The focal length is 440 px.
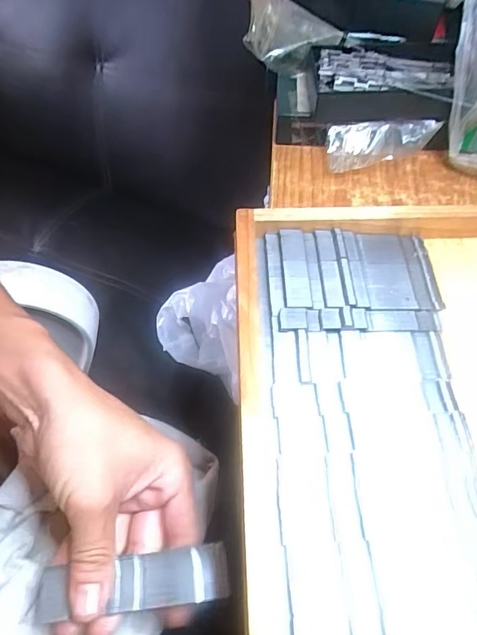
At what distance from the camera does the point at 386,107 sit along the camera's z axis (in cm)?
35.1

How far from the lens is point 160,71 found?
761mm

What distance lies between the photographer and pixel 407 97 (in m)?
0.34

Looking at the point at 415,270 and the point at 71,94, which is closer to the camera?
the point at 415,270

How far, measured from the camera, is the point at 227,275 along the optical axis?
714mm

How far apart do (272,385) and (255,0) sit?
320 mm

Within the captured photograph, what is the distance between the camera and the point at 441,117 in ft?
1.17

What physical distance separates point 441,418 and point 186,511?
0.16m

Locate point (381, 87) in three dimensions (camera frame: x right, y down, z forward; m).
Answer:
(0.110, -0.176, 0.343)

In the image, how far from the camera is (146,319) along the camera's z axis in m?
0.76

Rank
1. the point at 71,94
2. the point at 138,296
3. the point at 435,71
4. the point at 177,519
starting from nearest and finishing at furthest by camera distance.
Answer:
the point at 177,519 → the point at 435,71 → the point at 138,296 → the point at 71,94

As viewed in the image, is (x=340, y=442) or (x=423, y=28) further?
(x=423, y=28)

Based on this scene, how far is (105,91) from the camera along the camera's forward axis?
0.83 meters

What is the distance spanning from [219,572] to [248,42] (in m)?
0.38

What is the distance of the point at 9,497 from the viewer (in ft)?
0.99

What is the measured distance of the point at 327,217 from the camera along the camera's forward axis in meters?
0.30

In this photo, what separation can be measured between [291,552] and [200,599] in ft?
0.24

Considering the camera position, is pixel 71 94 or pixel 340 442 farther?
pixel 71 94

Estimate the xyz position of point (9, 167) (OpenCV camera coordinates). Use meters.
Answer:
(-0.557, -0.365, 1.094)

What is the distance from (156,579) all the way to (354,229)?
0.25m

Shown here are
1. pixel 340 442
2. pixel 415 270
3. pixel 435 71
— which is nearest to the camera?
pixel 340 442

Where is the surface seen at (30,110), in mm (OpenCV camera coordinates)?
(-449, -447, 974)

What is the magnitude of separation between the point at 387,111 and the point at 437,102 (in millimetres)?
37
